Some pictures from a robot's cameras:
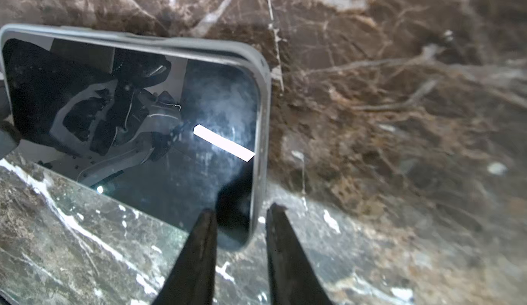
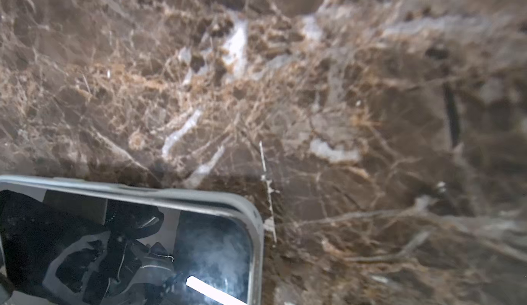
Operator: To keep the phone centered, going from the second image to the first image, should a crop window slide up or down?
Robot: up
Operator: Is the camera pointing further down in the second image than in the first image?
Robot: no
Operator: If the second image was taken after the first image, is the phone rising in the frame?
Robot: no
